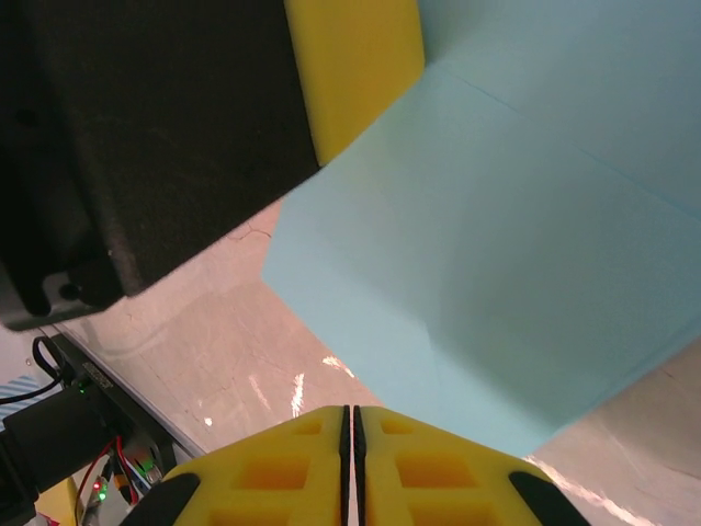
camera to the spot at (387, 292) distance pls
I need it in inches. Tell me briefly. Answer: 4.7 inches, roughly.
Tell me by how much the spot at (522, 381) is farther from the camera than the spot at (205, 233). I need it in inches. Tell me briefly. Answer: by 1.6 inches
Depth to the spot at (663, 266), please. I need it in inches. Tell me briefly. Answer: It's 3.0 inches away.
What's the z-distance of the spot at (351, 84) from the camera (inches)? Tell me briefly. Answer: 2.6 inches, roughly.
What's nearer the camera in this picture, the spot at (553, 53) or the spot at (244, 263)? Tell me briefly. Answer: The spot at (553, 53).
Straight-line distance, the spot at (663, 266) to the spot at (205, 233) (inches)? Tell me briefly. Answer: 3.0 inches
